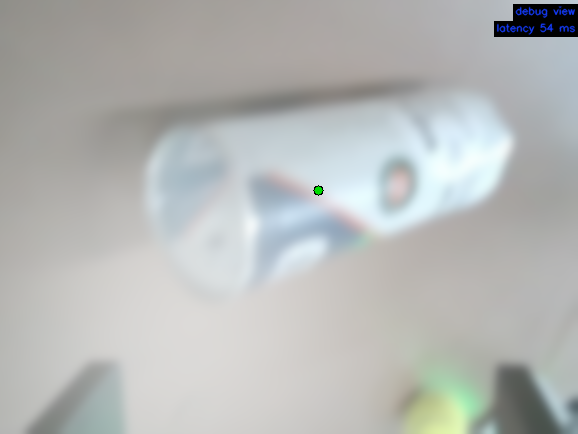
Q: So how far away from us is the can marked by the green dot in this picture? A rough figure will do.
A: Estimated at 0.28 m.
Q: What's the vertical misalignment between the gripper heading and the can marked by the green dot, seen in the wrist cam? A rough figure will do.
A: It's 0.04 m up.
